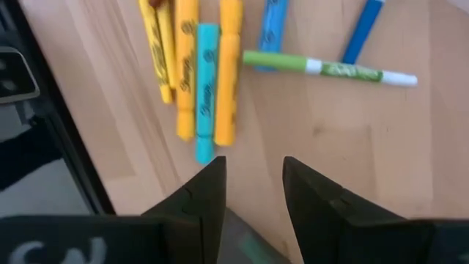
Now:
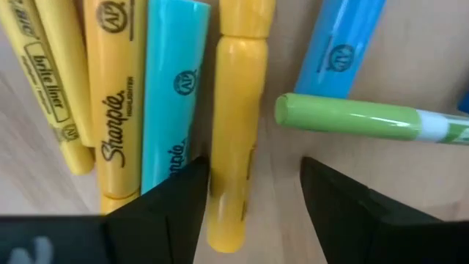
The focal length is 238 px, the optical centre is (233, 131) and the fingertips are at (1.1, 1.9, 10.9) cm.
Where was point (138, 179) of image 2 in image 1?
[195, 101]
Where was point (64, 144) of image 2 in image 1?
[163, 86]
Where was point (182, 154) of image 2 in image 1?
[211, 91]
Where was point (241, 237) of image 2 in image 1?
[232, 135]
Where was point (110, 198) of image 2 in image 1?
[184, 110]
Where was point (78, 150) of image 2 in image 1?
[168, 90]
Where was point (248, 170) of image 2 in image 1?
[234, 95]
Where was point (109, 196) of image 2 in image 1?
[184, 109]
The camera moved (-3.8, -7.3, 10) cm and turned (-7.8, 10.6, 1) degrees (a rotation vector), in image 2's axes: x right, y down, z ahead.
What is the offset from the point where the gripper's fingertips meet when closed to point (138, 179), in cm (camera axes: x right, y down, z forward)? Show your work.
In image 1: (195, 101)
Lens distortion: small
With the camera's turn undone = (195, 101) rotated by (7.8, -10.6, -1) degrees = (145, 66)
Shift in y = 66 − 179 = -113 px
Pixels from centre = 66 − 131 = -65 px
Depth = (focal length × move down − pixels from centre × move ahead) / shift = (238 × (-7.3) − (-65) × 10) / (-113) = (-1737.4 − (-650)) / (-113) = -1087.4 / (-113) = 9.6 cm
Right of the camera = (x − centre x) × depth / focal length = (138 − 233) × 9.6 / 238 = -3.8 cm
Down from the camera = (y − centre y) × depth / focal length = (179 − 131) × 9.6 / 238 = 1.9 cm
From the fingertips = (right, down, depth) − fingertips = (-3.8, 1.9, 9.6) − (1.1, 1.9, 10.9) = (-4.9, 0.0, -1.3) cm
Between the fingers? maybe
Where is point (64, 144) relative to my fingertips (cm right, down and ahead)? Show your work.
In image 1: (163, 86)
Lens distortion: small
With the camera's turn undone = (163, 86) rotated by (7.8, -10.6, -1) degrees = (107, 48)
Shift in y = 48 − 144 = -96 px
Pixels from centre = 48 − 131 = -83 px
Depth = (focal length × move down − pixels from centre × move ahead) / shift = (238 × (-7.3) − (-83) × 10) / (-96) = (-1737.4 − (-830)) / (-96) = -907.4 / (-96) = 9.5 cm
Right of the camera = (x − centre x) × depth / focal length = (64 − 233) × 9.5 / 238 = -6.7 cm
Down from the camera = (y − centre y) × depth / focal length = (144 − 131) × 9.5 / 238 = 0.5 cm
From the fingertips = (right, down, depth) − fingertips = (-6.7, 0.5, 9.5) − (1.1, 1.9, 10.9) = (-7.8, -1.4, -1.4) cm
Between the fingers? no
